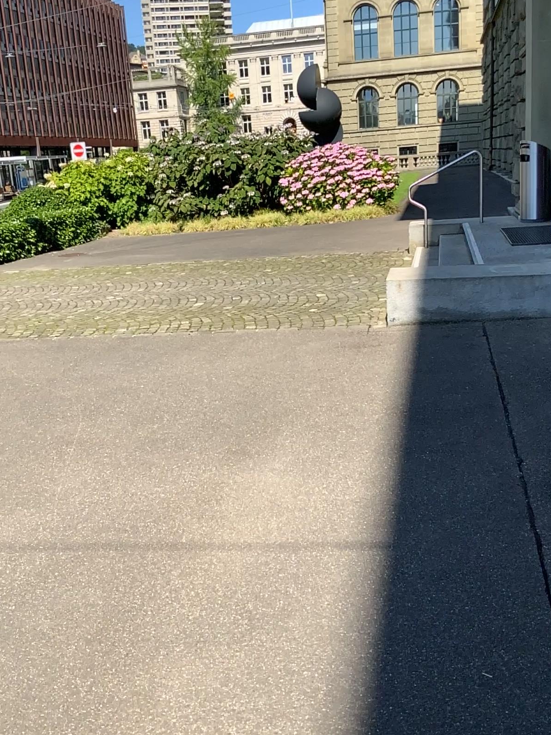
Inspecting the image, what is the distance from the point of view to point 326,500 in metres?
3.38

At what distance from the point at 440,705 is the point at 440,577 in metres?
0.63

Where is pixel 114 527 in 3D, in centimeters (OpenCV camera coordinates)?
(-70, 70, 326)

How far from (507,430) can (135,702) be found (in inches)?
96.7

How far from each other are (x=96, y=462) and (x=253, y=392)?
130 cm

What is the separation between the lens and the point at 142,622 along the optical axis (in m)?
2.59

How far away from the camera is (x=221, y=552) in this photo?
9.93 ft

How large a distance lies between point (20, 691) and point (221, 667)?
1.99 feet

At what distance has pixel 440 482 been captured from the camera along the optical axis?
3423 mm

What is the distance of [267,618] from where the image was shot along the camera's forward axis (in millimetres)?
2569

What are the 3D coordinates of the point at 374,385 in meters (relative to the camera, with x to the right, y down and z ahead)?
(0.65, 0.12, 4.82)

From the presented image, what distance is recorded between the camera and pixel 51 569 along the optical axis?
9.75ft

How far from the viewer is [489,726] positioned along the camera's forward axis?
2.03 m

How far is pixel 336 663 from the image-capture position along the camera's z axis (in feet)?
7.60

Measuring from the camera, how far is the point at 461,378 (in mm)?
4785

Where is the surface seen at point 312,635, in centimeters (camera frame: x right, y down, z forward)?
(12, 87, 245)
